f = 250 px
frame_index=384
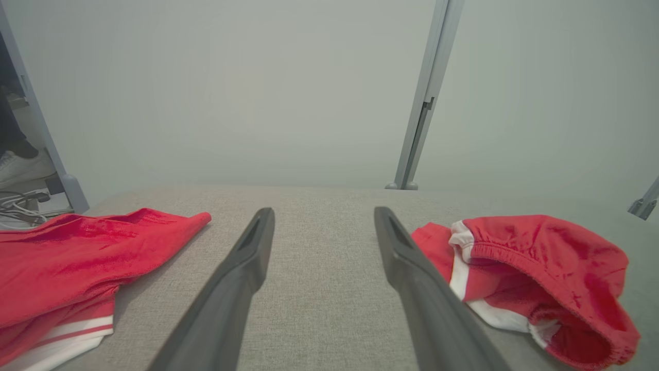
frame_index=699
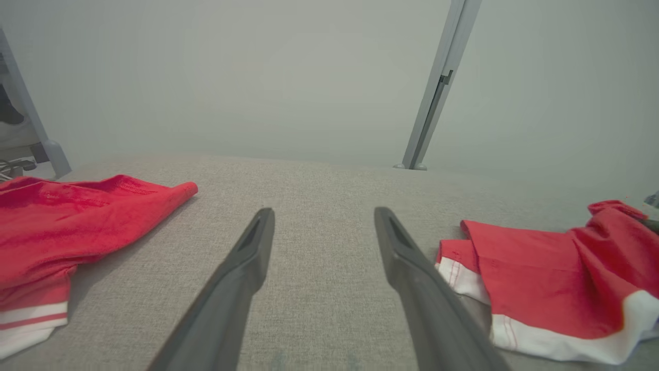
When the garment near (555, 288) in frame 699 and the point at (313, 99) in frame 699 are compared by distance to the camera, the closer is the garment near (555, 288) in frame 699.
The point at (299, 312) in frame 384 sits 23.7 centimeters from the camera.
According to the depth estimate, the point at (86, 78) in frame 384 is 57.8 centimeters from the camera.
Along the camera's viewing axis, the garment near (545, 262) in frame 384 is 21.9 centimeters out.
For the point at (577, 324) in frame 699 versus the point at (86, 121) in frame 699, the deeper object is the point at (86, 121) in frame 699.
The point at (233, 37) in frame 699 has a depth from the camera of 54.7 centimeters.
